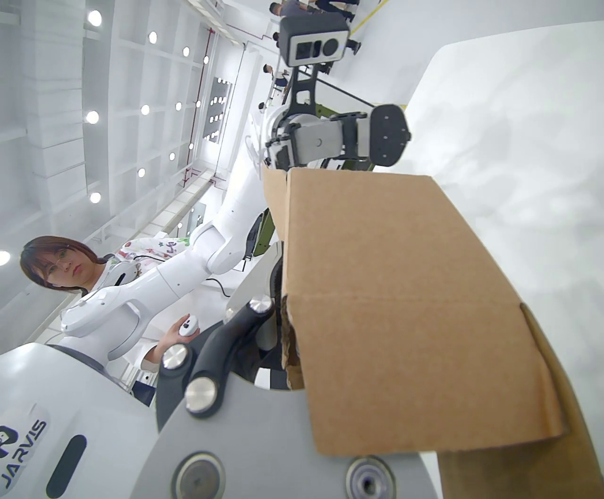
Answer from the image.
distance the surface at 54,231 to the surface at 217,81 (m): 5.49
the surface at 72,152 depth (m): 3.86
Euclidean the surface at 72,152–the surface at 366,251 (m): 5.86
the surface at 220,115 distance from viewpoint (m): 6.55
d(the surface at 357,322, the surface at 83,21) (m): 5.75
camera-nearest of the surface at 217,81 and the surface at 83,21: surface at 83,21
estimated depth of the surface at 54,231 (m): 3.91
